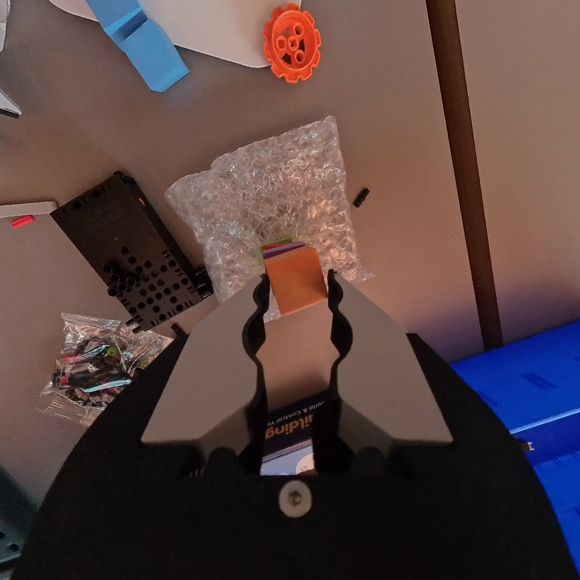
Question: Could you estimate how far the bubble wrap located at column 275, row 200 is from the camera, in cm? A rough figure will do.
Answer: 22 centimetres.

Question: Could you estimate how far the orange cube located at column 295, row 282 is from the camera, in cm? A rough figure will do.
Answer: 13 centimetres.

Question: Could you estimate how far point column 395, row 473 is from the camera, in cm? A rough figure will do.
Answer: 6 centimetres.

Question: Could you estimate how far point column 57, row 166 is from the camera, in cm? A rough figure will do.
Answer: 22 centimetres.

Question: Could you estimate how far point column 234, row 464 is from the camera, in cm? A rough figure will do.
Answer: 6 centimetres.

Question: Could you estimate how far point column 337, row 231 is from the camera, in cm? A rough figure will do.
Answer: 22 centimetres.

